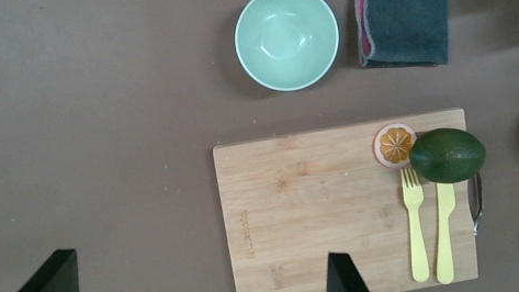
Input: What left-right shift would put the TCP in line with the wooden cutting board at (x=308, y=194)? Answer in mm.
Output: Right by 111 mm.
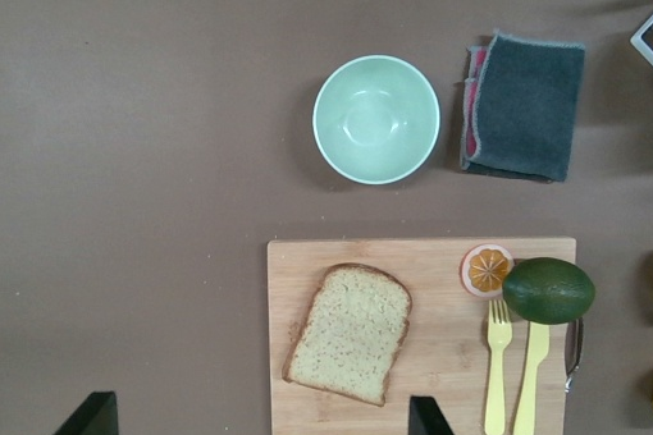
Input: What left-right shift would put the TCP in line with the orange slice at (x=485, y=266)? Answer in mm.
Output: Right by 211 mm.
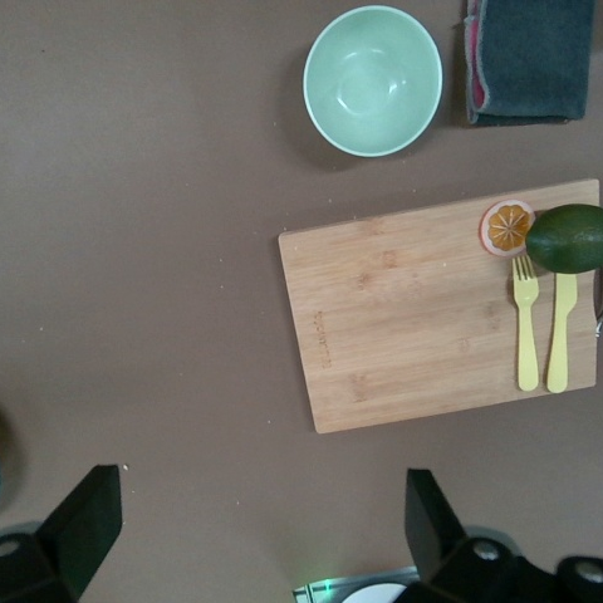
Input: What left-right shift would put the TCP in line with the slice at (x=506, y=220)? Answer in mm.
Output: Right by 224 mm.
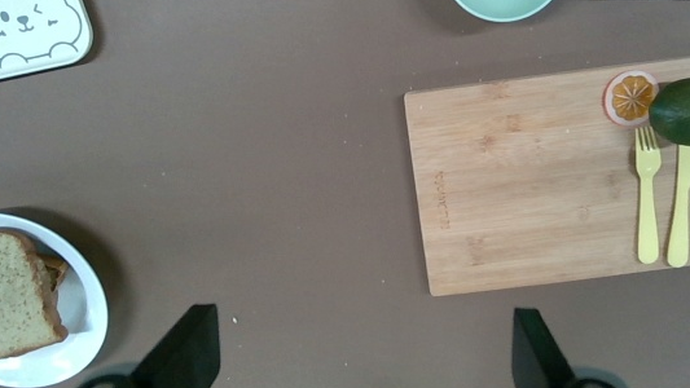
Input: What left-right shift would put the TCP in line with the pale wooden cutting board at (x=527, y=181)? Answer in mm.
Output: Right by 149 mm.
